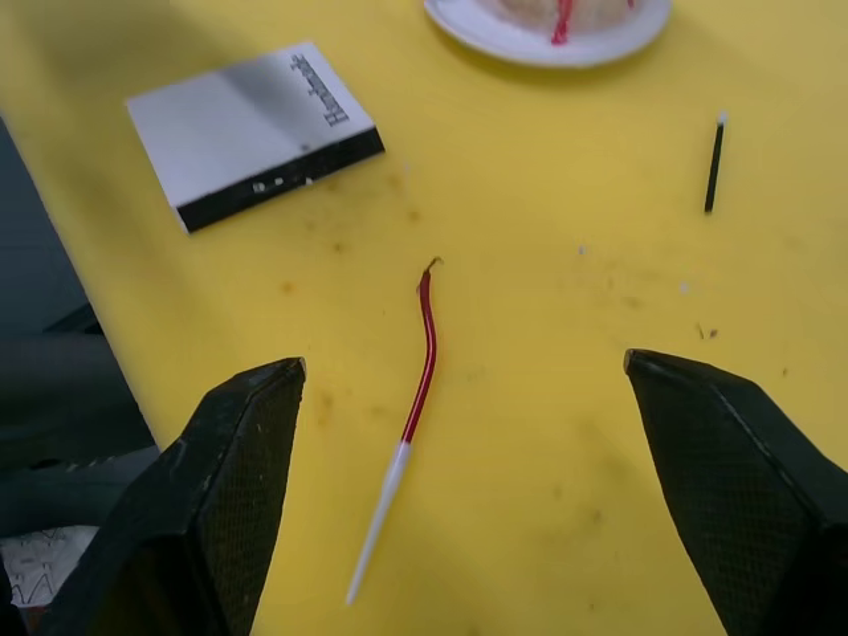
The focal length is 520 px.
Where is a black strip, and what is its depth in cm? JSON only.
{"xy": [236, 198], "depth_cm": 19.9}
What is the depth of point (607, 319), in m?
0.179
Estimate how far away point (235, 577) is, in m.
0.068
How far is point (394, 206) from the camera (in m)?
0.203
